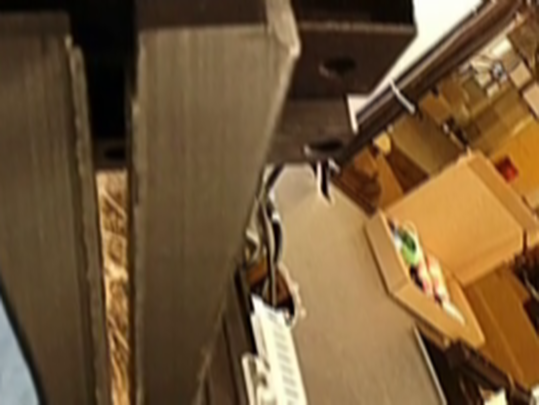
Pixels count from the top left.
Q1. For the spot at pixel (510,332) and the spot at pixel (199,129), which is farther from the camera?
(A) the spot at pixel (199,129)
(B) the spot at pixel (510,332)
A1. B

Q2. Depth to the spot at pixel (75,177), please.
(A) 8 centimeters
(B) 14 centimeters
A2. A

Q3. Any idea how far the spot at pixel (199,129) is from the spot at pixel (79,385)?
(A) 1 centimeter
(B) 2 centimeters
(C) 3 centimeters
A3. C

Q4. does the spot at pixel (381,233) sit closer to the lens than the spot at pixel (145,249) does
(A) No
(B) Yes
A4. A

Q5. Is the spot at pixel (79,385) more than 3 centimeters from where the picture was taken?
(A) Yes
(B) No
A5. A

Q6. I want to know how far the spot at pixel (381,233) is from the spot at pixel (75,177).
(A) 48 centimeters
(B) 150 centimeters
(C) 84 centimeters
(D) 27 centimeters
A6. C

